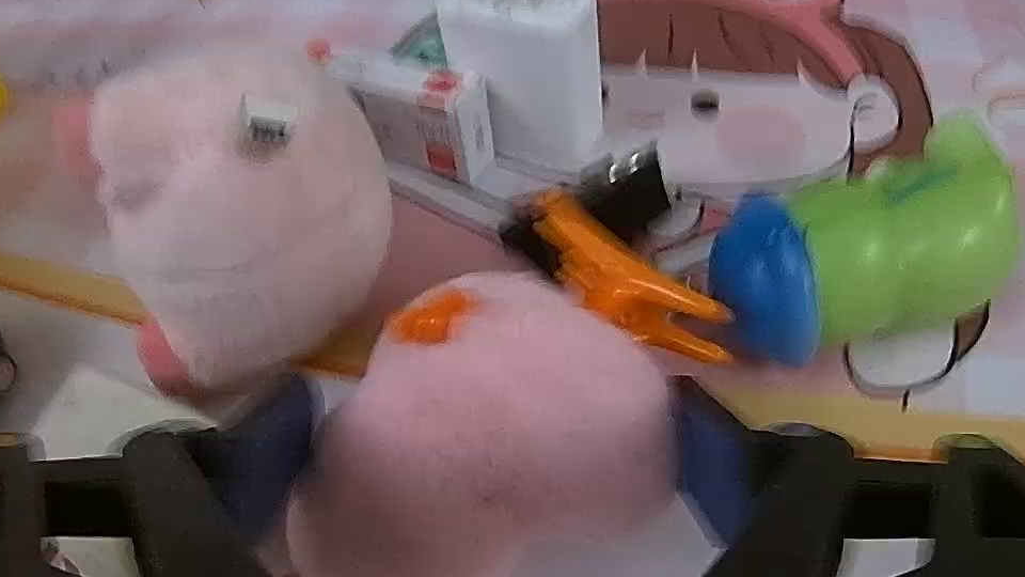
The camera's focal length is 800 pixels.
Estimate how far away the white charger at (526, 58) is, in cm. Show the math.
Actual span ~ 4.4 cm
Opposite edges: (448, 65), (599, 52)
Span in pixels = sqrt((599 - 448)**2 + (65 - 52)**2) = 152 px
Distance = focal length * actual span / span in pixels = 800 * 4.4 / 152 = 23.2 cm
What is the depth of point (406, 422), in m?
0.119
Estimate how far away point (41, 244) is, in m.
0.252
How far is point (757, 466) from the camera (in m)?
0.094
